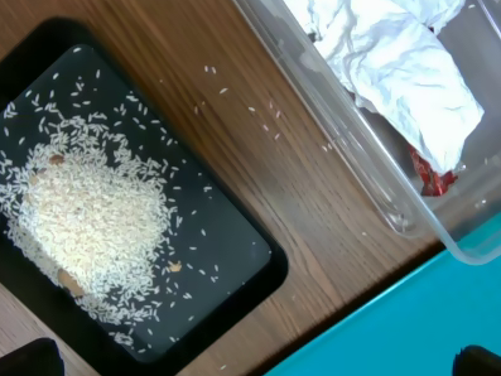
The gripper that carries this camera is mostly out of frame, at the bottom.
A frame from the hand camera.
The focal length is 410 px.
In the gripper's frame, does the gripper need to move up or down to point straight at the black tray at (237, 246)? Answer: Down.
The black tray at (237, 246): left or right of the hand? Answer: Left.
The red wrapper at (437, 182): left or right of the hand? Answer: Right.
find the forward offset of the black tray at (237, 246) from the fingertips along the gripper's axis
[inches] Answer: Around 9.9 inches.
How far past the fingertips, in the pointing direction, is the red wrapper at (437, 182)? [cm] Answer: Around 23.9 centimeters.
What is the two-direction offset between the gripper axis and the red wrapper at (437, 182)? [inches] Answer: 5.6 inches to the right, 1.9 inches down.
